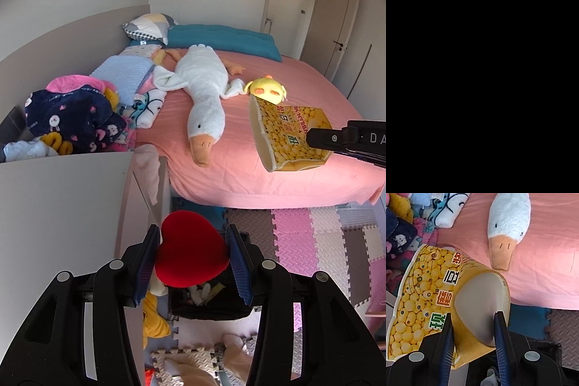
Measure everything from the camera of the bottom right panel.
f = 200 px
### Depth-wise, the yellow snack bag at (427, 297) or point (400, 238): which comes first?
The yellow snack bag at (427, 297) is closer to the camera.

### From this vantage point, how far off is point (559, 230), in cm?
About 59.3 cm.

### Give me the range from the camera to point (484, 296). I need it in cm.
Maybe 11.9 cm.

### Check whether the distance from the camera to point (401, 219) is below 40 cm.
Nope

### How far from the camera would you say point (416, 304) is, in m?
It's about 0.144 m away.

